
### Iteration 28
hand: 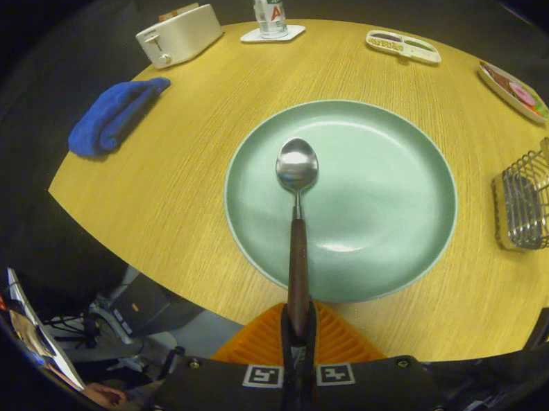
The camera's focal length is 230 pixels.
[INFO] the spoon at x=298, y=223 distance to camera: 17.7 centimetres
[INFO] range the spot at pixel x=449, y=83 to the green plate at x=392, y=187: 30.0 centimetres
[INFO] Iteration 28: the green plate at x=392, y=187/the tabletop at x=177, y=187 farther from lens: The tabletop

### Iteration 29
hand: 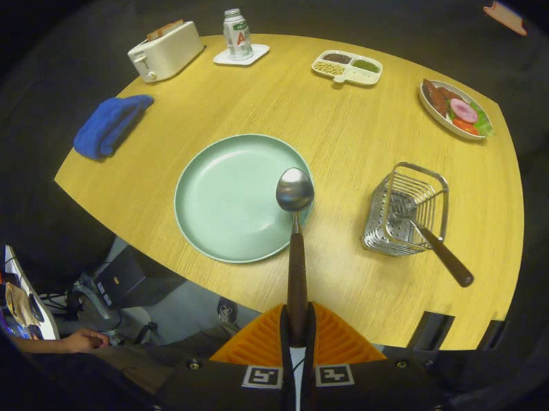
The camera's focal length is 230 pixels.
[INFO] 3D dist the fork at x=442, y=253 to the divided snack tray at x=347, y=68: 49.4 centimetres
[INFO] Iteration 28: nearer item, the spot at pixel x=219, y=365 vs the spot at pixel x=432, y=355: The spot at pixel x=219, y=365

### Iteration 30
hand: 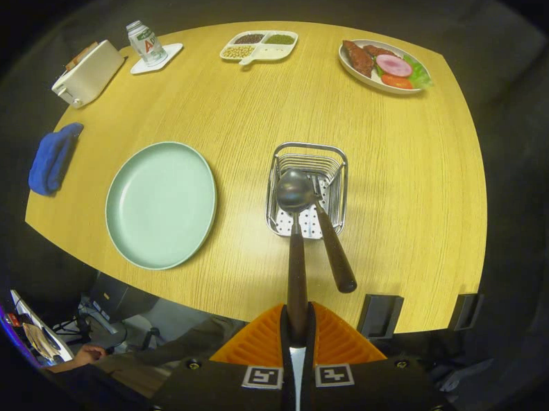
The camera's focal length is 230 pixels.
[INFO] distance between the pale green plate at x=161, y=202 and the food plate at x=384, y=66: 48.9 centimetres
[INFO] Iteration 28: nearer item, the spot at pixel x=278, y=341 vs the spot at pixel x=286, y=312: The spot at pixel x=278, y=341
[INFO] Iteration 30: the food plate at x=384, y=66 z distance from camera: 32.1 centimetres
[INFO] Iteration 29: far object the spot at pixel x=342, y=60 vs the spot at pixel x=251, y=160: The spot at pixel x=342, y=60
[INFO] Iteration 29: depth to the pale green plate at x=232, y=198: 34.0 centimetres
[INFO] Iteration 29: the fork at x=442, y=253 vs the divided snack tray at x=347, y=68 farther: The divided snack tray
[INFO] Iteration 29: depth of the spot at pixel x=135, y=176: 38.5 centimetres
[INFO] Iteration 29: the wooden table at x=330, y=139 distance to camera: 36.4 centimetres
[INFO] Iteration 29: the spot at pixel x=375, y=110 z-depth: 38.1 centimetres
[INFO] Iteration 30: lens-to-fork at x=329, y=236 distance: 17.8 centimetres
